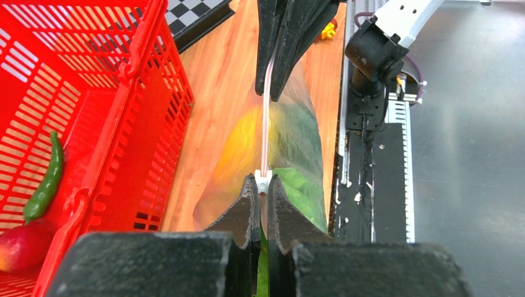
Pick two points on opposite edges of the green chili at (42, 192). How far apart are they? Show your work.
Physical size ≈ 14.3 cm
Edge pixels: (33, 220), (60, 143)
Apparent size = sqrt((60 - 33)^2 + (220 - 143)^2) = 82 px
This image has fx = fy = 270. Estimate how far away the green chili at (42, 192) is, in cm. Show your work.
Distance = focal length * physical size / apparent size = 270 * 14.3 / 82 = 47.1 cm
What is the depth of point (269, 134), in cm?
16.0
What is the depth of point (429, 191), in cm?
45.1
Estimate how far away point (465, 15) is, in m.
0.583
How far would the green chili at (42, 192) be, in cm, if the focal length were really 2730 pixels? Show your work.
Distance = focal length * physical size / apparent size = 2730 * 14.3 / 82 = 476.1 cm
